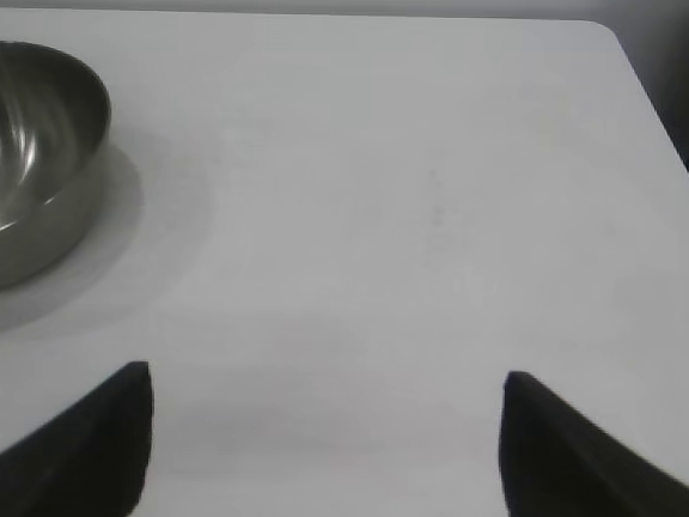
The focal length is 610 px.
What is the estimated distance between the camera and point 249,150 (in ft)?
1.757

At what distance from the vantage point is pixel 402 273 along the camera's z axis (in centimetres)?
44.8

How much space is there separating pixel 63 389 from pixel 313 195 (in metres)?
0.231

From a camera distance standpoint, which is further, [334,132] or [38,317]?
[334,132]

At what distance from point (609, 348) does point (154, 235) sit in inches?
13.10

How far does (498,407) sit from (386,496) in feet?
0.293

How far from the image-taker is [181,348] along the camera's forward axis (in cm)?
40.2

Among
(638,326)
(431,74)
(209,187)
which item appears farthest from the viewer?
(431,74)

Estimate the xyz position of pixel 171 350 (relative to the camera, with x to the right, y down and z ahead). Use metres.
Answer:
(-0.113, 0.060, 0.401)

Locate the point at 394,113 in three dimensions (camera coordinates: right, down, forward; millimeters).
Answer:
(47, -137, 575)

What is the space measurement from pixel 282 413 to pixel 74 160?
26.4 centimetres

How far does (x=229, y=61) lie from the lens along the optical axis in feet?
2.055

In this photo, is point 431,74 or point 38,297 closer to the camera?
point 38,297

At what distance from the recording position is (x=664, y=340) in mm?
416

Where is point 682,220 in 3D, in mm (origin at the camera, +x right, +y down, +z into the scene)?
(265, -30, 490)

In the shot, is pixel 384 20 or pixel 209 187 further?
pixel 384 20

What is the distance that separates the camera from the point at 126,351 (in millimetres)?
400

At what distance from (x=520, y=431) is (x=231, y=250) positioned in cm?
36.7

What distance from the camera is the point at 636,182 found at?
519mm

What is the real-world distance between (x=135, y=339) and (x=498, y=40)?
1.612ft

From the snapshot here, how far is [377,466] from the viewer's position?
35.5 cm

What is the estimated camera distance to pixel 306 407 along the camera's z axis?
1.236 feet

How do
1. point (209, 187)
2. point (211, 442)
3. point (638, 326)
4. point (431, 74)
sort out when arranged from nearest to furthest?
point (211, 442)
point (638, 326)
point (209, 187)
point (431, 74)
